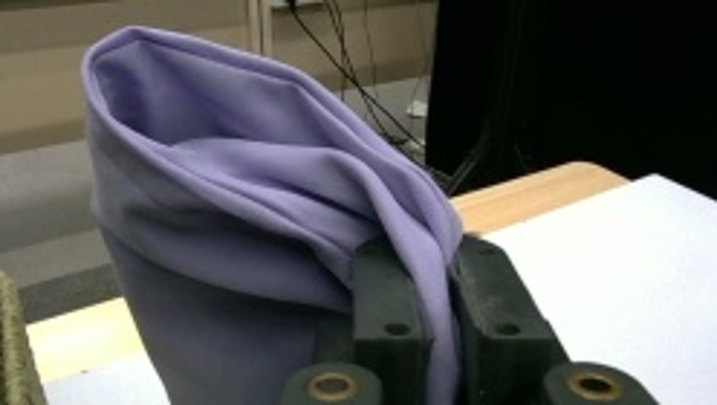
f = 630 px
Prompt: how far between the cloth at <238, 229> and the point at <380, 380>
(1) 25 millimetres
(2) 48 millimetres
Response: (2)

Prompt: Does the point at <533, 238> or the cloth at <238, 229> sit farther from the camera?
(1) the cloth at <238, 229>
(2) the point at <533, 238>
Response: (2)

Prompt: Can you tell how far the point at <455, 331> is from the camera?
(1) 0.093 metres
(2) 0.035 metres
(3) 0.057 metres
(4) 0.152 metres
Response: (1)

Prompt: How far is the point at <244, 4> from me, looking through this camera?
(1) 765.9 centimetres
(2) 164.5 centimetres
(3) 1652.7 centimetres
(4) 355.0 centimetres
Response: (2)

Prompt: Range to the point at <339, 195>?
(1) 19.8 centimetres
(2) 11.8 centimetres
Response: (2)

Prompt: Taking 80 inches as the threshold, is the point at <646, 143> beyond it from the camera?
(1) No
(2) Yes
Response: (1)

